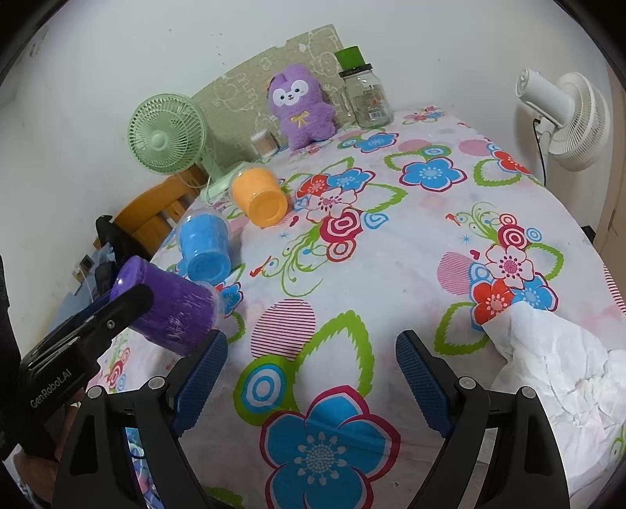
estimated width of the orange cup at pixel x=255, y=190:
60mm
